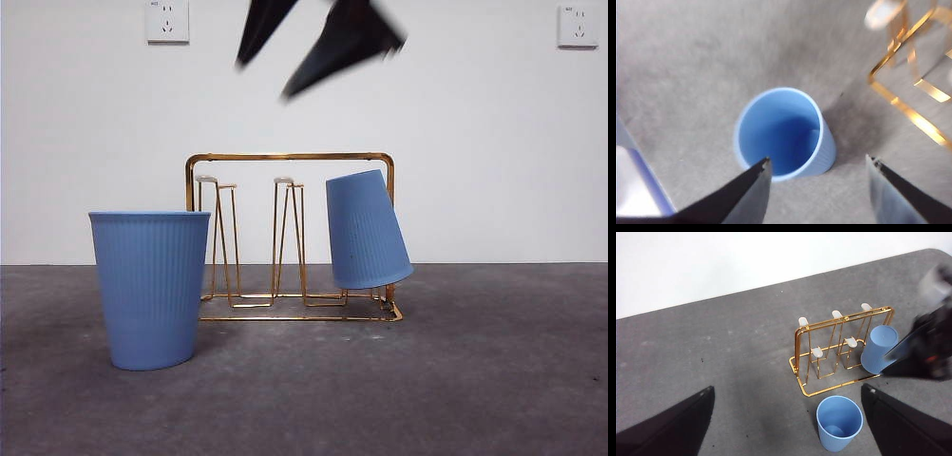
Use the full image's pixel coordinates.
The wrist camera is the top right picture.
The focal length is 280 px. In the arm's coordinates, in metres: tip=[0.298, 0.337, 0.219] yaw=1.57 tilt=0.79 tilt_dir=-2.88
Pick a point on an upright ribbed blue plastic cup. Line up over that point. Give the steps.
Upright ribbed blue plastic cup: at (784, 132)
Spot straight below the gripper: (866, 199)
Error right in the picture ≈ -0.085 m
Error up in the picture ≈ 0.068 m
Picture right, in the arm's axes = (cos(yaw), sin(yaw)) = (cos(1.57), sin(1.57)) = (0.001, 1.000)
Picture up, in the arm's axes = (-sin(yaw), cos(yaw)) = (-1.000, 0.001)
Move = error right · picture right + error up · picture up = -0.085 · (0.001, 1.000) + 0.068 · (-1.000, 0.001) = (-0.068, -0.085) m
Goal = tip + move = (0.298, 0.337) + (-0.068, -0.085) = (0.230, 0.252) m
Distance to move = √((-0.068)² + (-0.085)²) = 0.109 m
Lined up before moving (within 0.02 m)? 0.109 ≥ 0.02, so no
